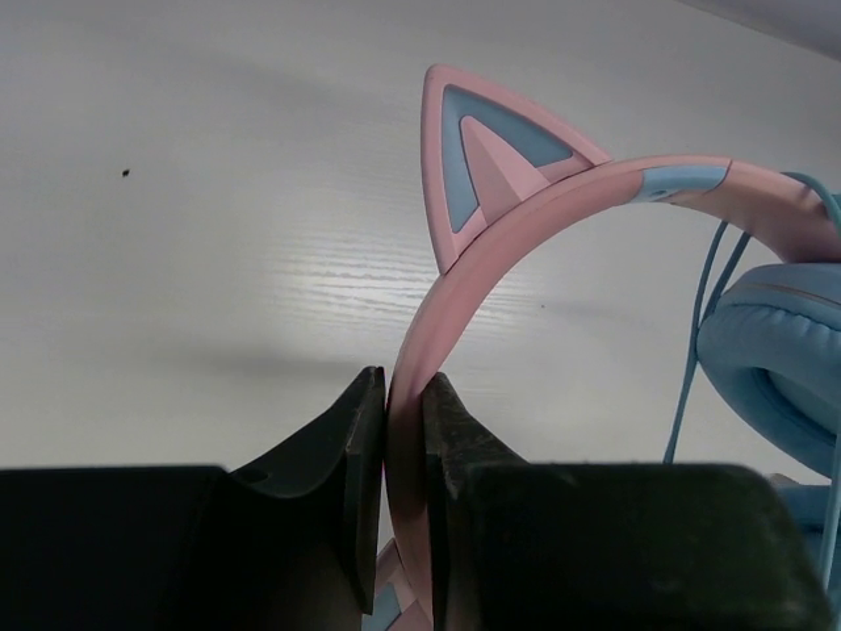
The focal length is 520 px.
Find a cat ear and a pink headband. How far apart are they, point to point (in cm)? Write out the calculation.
Cat ear: at (494, 147), depth ≈ 12.3 cm
Pink headband: at (527, 203), depth ≈ 12.3 cm
Gap across the image ≈ 1.5 cm
Depth gap = 12.3 − 12.3 = 0.0 cm
Straight-line distance = √(gap across the image² + depth gap²) = √(1.5² + 0.0²) = 1.5 cm
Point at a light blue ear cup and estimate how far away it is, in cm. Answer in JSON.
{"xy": [766, 334], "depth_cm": 13.9}
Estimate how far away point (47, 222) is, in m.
0.281
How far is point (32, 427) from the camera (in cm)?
26.7
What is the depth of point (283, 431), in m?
0.311
